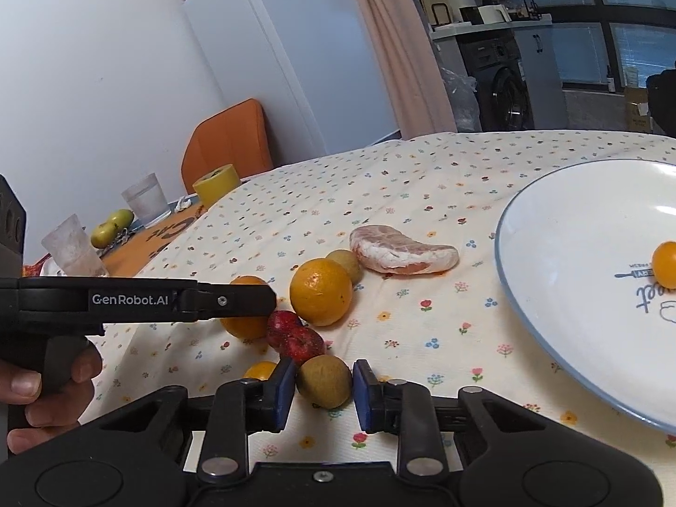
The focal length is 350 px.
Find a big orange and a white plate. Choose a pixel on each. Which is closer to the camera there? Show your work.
Big orange: pixel (319, 285), depth ~ 19.9 cm
White plate: pixel (576, 241), depth ~ 16.9 cm
Comparison: 16.9 < 19.9
Answer: white plate
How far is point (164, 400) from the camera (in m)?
0.08
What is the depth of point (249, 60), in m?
0.95
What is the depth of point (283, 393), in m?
0.10
